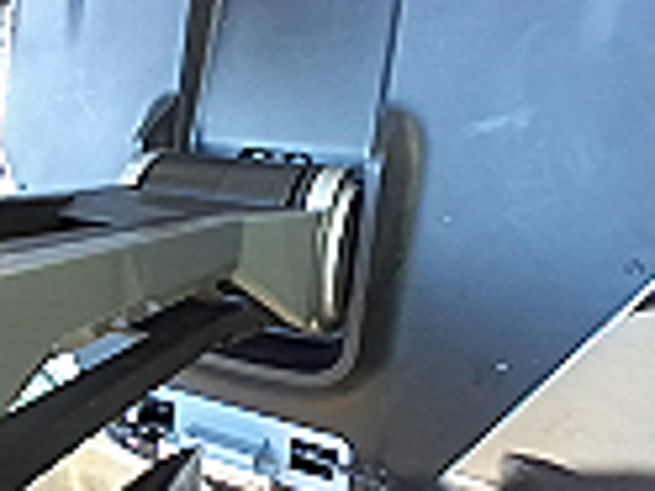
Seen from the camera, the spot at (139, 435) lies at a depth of 17.1in.
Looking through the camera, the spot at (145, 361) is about 7.3in away.
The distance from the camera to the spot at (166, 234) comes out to 6.5in.
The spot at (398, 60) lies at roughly 14.7in from the camera.
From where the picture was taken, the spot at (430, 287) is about 14.1in away.
